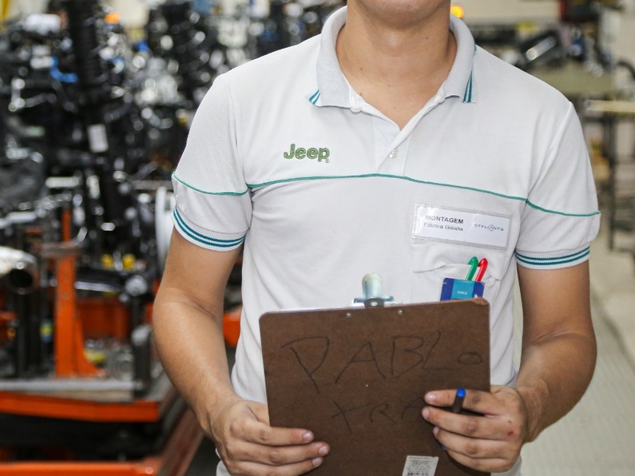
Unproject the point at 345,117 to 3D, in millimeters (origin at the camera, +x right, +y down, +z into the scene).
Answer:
(42, -182, 1864)

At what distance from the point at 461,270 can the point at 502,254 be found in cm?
7

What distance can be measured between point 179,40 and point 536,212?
8541mm

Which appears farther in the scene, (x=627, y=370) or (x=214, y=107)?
(x=627, y=370)

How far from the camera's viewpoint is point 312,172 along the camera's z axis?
1.83 metres

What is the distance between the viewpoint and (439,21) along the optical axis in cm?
191

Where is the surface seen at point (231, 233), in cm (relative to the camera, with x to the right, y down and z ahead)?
(-13, -1, 192)

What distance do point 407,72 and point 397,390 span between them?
52 centimetres

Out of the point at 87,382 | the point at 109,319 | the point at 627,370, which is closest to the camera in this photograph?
the point at 87,382

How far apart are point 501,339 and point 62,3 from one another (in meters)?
3.76

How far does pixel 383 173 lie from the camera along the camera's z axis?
1817 millimetres

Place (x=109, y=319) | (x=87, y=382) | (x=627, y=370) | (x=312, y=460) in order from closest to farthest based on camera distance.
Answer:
(x=312, y=460)
(x=87, y=382)
(x=109, y=319)
(x=627, y=370)

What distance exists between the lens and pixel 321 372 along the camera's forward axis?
5.43 feet

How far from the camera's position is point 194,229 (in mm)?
1931

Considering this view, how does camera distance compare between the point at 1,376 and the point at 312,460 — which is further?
the point at 1,376

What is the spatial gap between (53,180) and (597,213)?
14.6ft

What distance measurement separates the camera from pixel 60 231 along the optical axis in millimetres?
4647

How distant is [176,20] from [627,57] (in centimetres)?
469

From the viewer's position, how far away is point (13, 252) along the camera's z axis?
3.97 meters

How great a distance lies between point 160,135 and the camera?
31.6 feet

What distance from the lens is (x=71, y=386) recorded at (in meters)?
4.03

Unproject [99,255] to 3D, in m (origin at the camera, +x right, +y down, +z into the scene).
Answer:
(-0.97, 0.08, 5.47)
